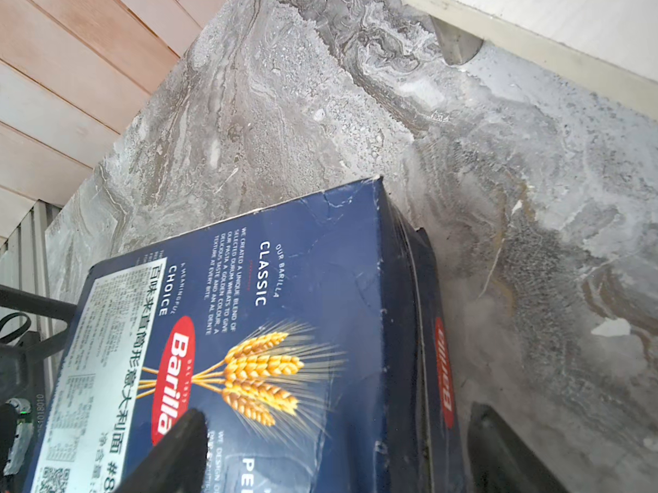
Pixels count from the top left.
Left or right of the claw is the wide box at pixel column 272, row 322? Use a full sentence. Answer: The wide box at pixel column 272, row 322 lies to the gripper's left.
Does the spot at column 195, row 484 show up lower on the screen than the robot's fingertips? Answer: Yes.
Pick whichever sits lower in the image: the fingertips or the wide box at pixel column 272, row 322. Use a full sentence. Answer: In the image, the fingertips appear lower than the wide box at pixel column 272, row 322.
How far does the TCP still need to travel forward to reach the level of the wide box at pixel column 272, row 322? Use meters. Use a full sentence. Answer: The fingertips would come level with the wide box at pixel column 272, row 322 after a forward move of 0.051 m.
